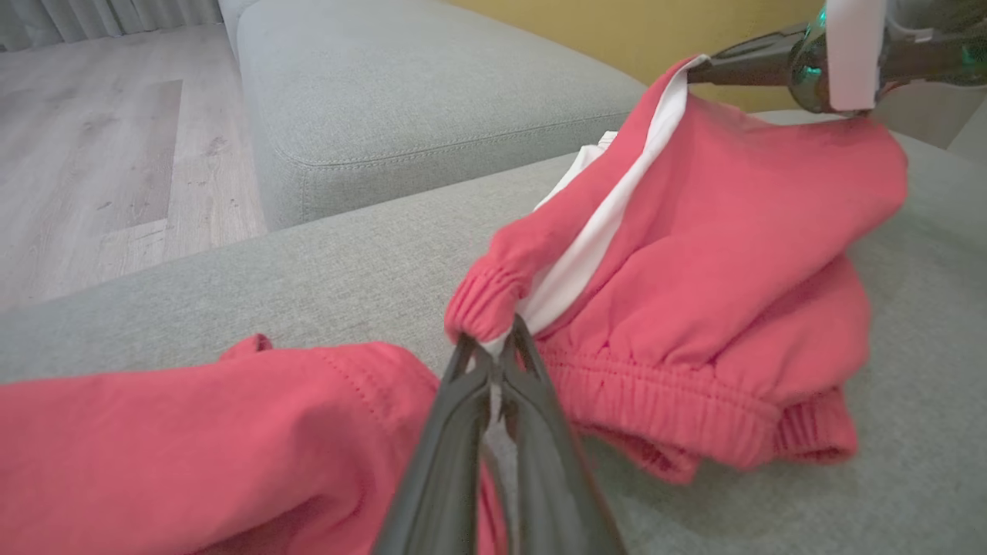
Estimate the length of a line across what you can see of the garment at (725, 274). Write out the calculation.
Actual size ~ 11.6 cm
Edges: (570, 180), (865, 359)
Size in the image = sqrt((865 - 570)**2 + (359 - 180)**2) = 345 px
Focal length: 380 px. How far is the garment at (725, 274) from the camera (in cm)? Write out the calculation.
Distance = focal length * actual size / size in the image = 380 * 11.6 / 345 = 12.8 cm
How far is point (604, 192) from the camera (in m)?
0.158
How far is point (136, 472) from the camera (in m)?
0.084
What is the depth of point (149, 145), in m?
1.102
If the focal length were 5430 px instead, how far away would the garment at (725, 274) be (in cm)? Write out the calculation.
Distance = focal length * actual size / size in the image = 5430 * 11.6 / 345 = 182.6 cm
